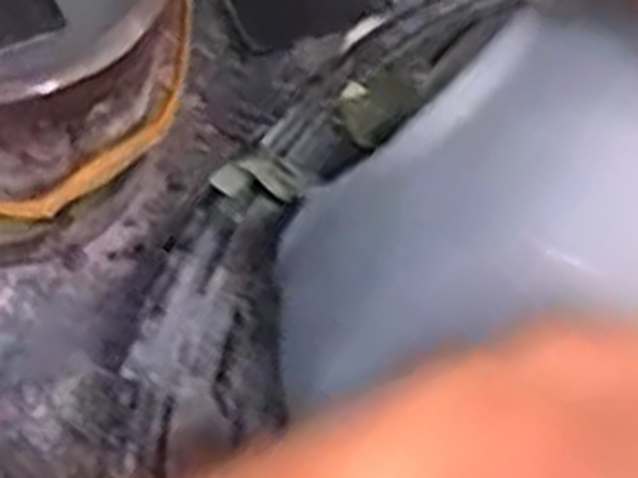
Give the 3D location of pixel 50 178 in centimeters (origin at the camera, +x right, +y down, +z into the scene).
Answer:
(-15.3, -3.4, 70.0)

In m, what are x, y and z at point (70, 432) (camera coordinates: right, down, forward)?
(-0.155, 0.120, 0.762)

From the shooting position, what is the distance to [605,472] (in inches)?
12.03

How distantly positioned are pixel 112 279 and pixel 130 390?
10.59 inches

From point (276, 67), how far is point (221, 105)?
5.0cm

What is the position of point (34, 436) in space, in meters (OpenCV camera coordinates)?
(-0.176, 0.122, 0.757)

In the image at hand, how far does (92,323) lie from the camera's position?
0.795 meters

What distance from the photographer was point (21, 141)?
0.665 m

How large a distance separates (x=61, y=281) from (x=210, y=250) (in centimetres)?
25.4

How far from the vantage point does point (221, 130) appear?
880mm

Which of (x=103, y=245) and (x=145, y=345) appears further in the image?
(x=103, y=245)

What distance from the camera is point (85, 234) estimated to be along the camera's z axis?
2.680ft

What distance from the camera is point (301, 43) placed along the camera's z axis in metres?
0.913

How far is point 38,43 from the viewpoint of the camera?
64.0cm

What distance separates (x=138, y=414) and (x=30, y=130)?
0.643ft

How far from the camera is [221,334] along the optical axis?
0.557 m

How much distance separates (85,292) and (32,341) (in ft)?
0.160

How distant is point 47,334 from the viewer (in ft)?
2.584

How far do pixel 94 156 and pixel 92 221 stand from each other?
102 mm
